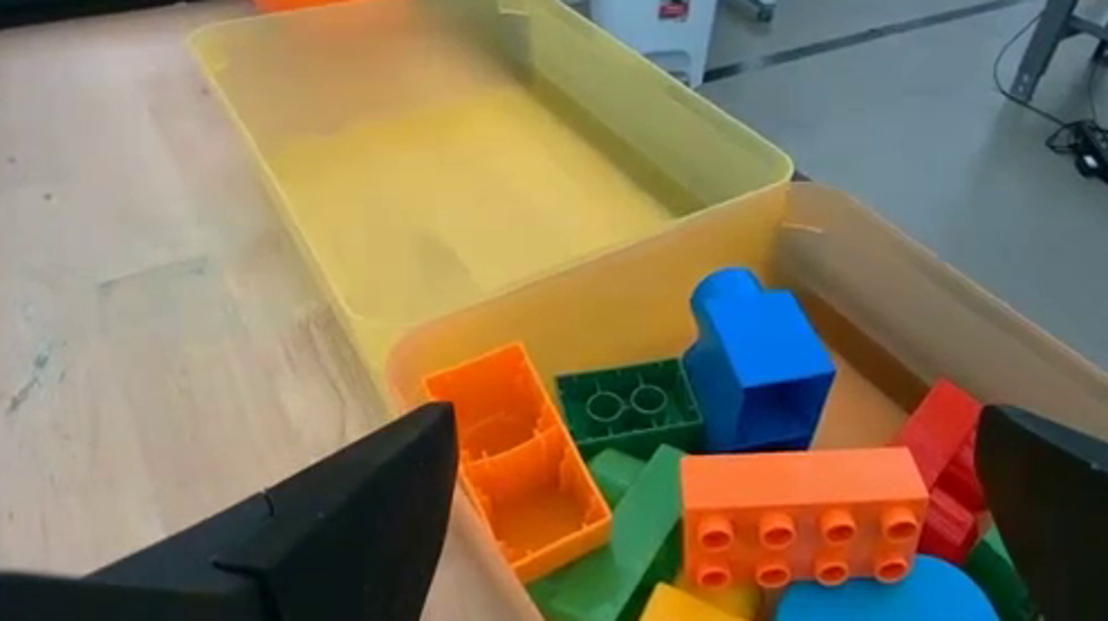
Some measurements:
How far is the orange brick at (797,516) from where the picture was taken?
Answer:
Roughly 188 mm.
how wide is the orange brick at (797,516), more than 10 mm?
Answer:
Yes.
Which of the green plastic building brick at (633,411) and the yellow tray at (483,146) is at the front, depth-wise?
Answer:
The green plastic building brick.
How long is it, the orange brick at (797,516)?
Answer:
Roughly 63 mm.
